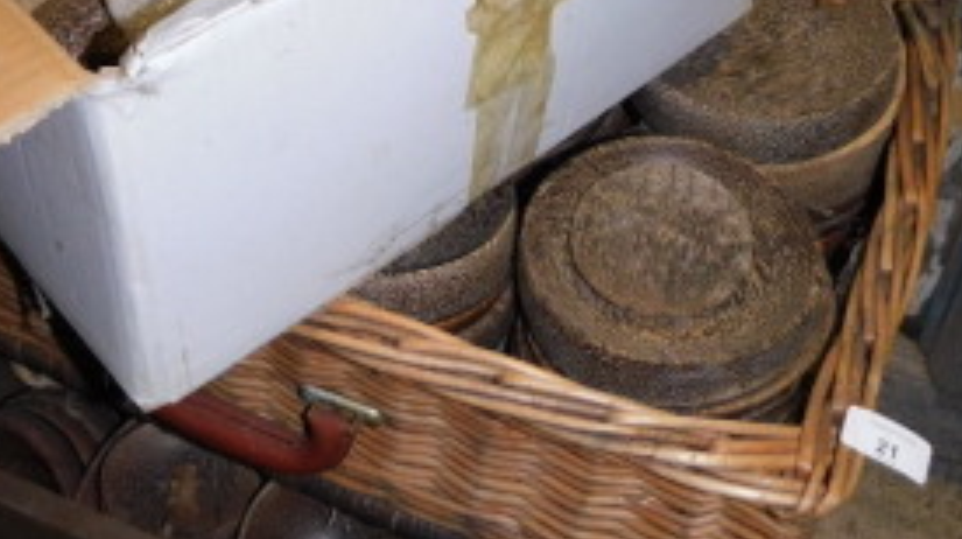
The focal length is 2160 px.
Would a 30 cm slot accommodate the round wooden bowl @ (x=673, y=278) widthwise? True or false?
True
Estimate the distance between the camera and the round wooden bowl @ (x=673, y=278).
Approximately 113.5 cm
